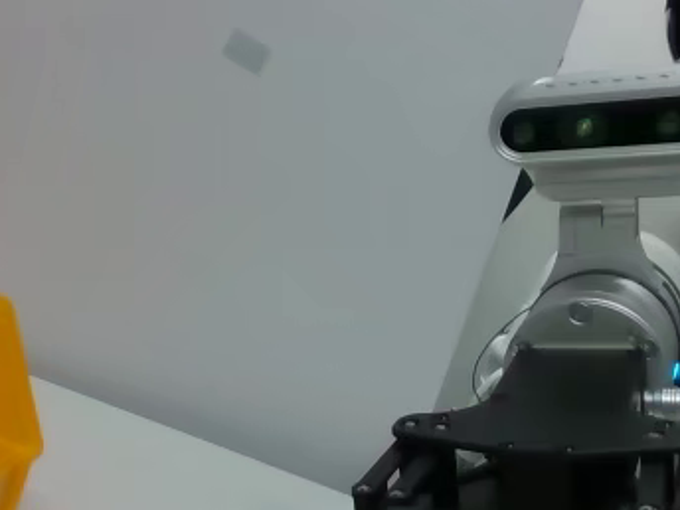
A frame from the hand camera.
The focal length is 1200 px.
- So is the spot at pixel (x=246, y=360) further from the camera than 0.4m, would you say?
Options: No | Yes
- Yes
